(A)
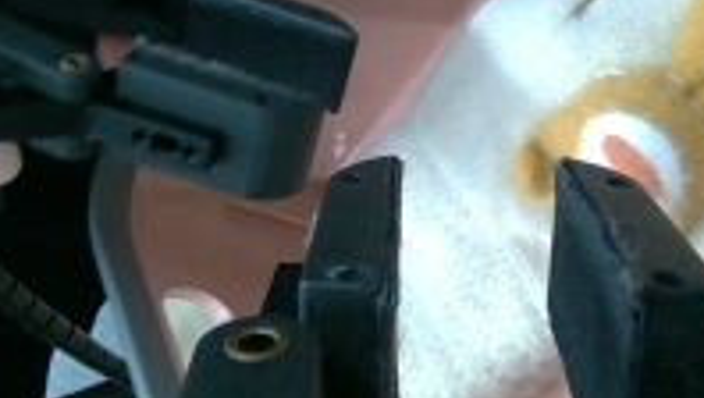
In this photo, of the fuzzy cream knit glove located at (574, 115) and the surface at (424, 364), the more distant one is the surface at (424, 364).
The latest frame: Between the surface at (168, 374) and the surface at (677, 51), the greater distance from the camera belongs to the surface at (168, 374).
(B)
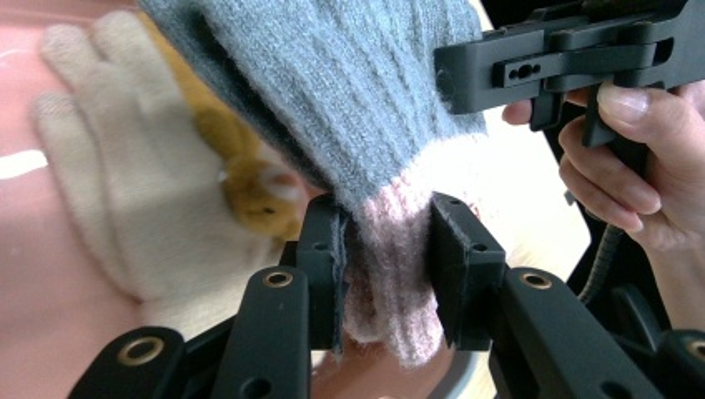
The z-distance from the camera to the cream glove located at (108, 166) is 0.151 m.
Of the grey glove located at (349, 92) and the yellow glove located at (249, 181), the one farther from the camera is the yellow glove.
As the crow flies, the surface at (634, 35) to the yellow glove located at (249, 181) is 0.155 m.
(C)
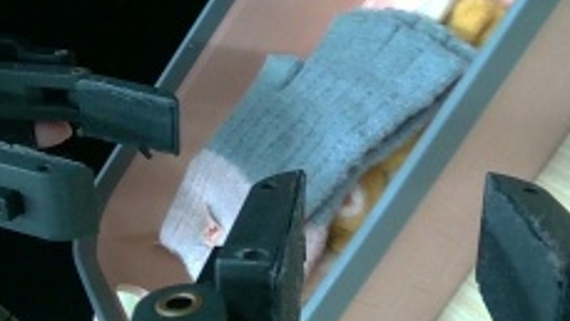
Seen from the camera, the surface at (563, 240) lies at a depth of 0.072 m.
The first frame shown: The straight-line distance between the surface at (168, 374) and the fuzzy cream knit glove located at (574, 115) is 0.124 m.
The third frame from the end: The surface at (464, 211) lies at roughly 0.198 m from the camera.
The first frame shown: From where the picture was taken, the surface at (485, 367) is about 0.188 m away.
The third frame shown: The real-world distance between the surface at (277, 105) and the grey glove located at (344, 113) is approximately 0.043 m.
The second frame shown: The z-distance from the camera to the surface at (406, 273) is 0.092 m.
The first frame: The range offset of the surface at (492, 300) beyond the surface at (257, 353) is 0.121 m.
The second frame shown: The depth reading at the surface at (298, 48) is 0.081 m.
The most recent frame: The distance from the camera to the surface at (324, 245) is 0.241 m.
